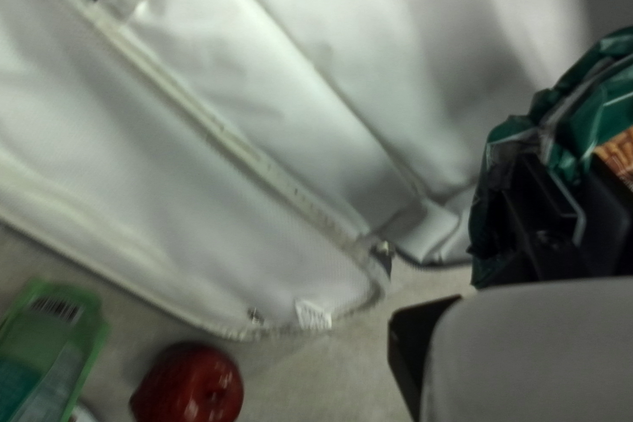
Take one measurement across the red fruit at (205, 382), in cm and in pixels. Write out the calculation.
Real size ≈ 7.7 cm
Endpoints: (141, 382), (242, 382)
Size in the image = 242 − 141 = 101 px
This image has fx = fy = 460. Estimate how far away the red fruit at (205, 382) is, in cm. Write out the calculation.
Depth = focal length × real size / size in the image = 460 × 7.7 / 101 = 35.1 cm
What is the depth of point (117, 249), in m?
0.30
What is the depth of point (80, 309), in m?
0.35
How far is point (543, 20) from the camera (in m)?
0.23
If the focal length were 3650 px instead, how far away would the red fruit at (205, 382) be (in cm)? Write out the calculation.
Depth = focal length × real size / size in the image = 3650 × 7.7 / 101 = 278.3 cm
